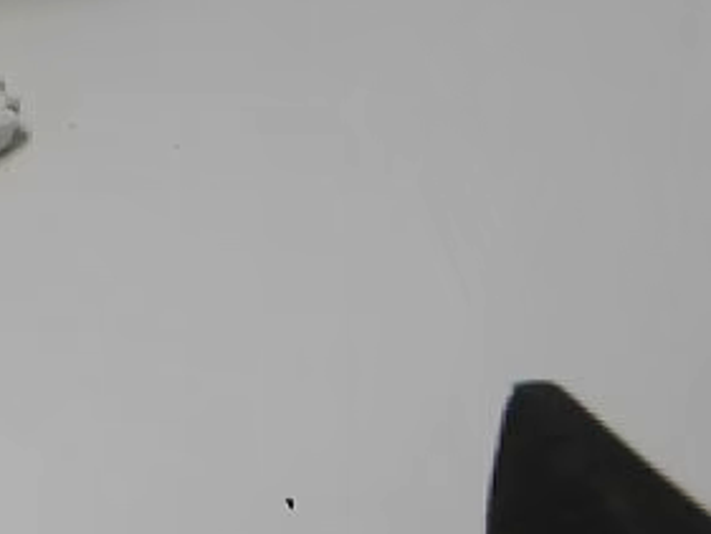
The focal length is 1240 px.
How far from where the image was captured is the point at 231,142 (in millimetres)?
442

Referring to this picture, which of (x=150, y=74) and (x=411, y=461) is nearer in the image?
(x=411, y=461)

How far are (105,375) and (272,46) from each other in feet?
0.510

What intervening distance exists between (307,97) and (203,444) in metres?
0.147

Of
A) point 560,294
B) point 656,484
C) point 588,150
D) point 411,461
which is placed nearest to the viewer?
point 656,484

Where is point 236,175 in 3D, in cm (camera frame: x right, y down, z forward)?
(-4.2, -3.2, 43.2)

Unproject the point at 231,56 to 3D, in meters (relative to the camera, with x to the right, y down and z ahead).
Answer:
(-0.047, -0.080, 0.468)

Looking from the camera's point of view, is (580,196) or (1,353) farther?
(580,196)

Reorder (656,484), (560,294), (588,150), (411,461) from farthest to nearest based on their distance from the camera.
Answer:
(588,150) → (560,294) → (411,461) → (656,484)

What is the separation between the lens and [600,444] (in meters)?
0.107

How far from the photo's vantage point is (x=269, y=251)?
41.4 centimetres

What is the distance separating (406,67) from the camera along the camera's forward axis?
18.45 inches

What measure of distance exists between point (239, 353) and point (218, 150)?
0.085 meters

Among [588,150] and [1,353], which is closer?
[1,353]

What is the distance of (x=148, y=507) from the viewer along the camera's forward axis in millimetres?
357

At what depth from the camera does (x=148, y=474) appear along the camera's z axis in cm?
36.3

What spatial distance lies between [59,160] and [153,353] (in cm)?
8.9

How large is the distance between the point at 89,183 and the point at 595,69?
0.633 ft

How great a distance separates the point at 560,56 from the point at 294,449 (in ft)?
0.638

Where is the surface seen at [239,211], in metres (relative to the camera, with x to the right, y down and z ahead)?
(-0.040, -0.019, 0.423)

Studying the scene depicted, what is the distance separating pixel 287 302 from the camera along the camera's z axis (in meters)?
0.402

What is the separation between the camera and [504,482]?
0.117 metres

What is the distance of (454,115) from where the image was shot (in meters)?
0.455
